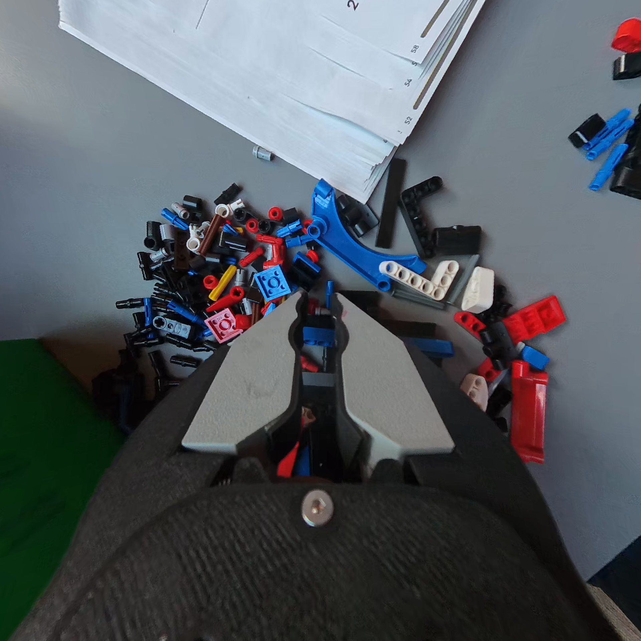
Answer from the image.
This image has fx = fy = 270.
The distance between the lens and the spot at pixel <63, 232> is 15.8cm.
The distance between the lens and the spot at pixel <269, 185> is 15.3cm.
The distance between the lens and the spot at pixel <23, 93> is 15.0cm.
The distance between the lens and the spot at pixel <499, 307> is 15.2cm.
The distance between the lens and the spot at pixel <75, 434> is 14.3cm.
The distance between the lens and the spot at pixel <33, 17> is 14.5cm.
